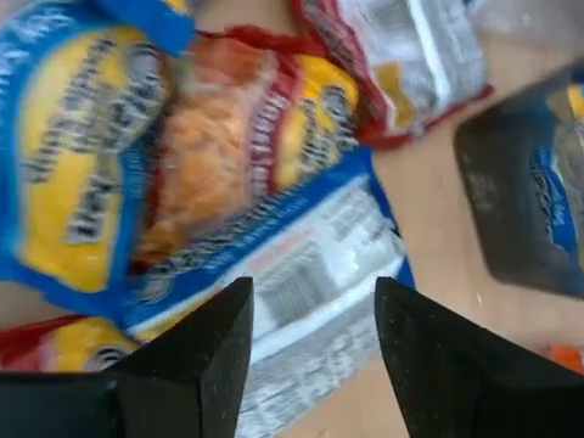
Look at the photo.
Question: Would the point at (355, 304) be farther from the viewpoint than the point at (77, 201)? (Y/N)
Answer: Y

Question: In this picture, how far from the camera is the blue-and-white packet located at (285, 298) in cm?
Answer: 15.9

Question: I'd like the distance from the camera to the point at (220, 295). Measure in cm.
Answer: 9.1

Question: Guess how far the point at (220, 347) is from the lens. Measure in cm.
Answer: 6.8

